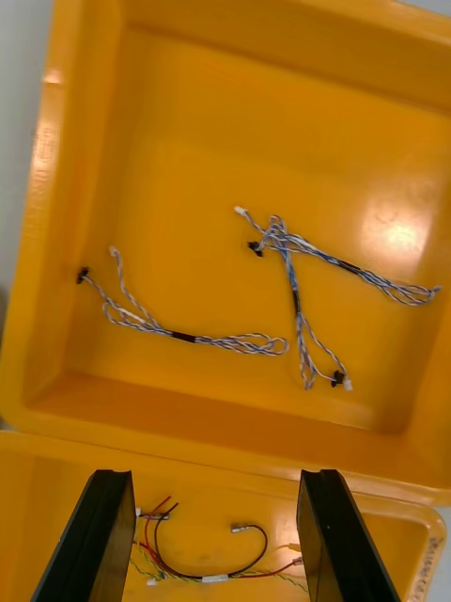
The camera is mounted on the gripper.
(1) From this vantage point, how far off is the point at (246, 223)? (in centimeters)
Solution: 28.9 centimeters from the camera.
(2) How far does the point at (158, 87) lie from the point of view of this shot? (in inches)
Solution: That's 10.7 inches.
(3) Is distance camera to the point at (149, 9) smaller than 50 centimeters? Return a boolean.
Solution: true
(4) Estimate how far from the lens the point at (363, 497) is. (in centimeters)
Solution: 26.2 centimeters, roughly.
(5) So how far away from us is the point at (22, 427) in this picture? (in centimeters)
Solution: The camera is 24.0 centimeters from the point at (22, 427).
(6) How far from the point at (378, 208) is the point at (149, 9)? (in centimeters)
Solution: It's about 21.6 centimeters.
